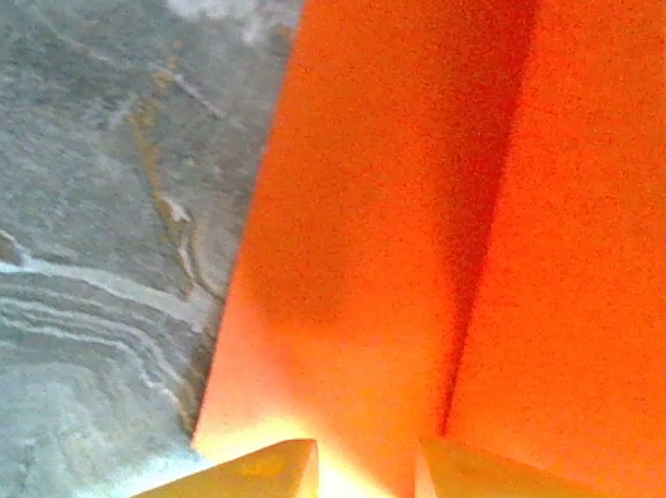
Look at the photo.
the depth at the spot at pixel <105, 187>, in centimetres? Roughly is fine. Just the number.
6

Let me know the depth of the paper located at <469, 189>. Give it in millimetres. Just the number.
97

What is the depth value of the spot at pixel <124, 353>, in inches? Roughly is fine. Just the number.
3

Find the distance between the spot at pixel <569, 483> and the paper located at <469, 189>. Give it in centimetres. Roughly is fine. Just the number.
5

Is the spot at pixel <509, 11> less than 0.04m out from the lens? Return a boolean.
False

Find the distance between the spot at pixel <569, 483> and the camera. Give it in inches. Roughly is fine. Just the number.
3

